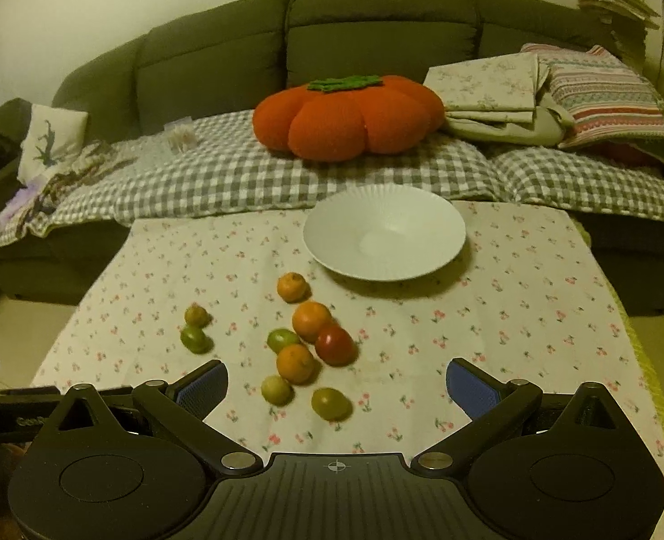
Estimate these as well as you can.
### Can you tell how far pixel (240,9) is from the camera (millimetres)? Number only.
847

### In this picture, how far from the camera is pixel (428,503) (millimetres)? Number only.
44

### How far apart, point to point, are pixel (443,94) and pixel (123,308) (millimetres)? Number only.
757

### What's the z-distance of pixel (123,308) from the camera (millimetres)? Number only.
423

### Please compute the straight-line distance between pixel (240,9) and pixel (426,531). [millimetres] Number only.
1261

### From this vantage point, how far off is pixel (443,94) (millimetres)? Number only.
663

